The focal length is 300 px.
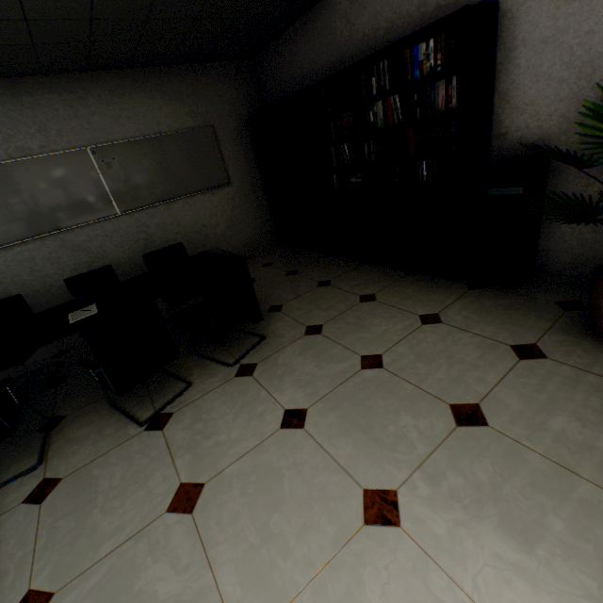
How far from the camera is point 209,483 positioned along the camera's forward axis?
5.68 feet

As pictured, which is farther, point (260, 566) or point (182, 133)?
point (182, 133)

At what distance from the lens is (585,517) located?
48.5 inches

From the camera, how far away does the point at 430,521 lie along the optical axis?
1338 mm

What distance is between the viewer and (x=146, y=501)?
5.64 feet

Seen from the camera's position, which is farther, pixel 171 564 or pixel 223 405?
pixel 223 405

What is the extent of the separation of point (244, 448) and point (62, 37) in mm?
4134

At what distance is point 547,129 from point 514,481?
2.60 meters

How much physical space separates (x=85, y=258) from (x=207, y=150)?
2.48m

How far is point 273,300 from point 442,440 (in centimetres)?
249

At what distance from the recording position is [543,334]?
7.25 ft

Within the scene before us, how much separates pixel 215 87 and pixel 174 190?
1735 mm

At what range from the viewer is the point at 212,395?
2408mm

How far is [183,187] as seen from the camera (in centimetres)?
480

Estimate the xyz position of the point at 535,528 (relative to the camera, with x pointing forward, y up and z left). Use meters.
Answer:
(1.24, -0.93, -0.96)

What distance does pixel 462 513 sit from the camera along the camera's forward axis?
4.39ft

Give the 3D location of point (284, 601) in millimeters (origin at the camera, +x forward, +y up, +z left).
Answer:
(1206, -1200, 70)

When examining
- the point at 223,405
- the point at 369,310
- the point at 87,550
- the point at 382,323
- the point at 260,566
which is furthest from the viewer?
the point at 369,310

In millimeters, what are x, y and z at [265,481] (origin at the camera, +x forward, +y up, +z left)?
(1669, -999, 201)

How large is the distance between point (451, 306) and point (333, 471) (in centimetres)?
188

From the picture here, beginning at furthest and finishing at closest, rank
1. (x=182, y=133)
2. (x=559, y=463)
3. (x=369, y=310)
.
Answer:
(x=182, y=133) → (x=369, y=310) → (x=559, y=463)

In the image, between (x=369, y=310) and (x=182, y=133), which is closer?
(x=369, y=310)

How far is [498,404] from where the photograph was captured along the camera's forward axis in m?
1.78
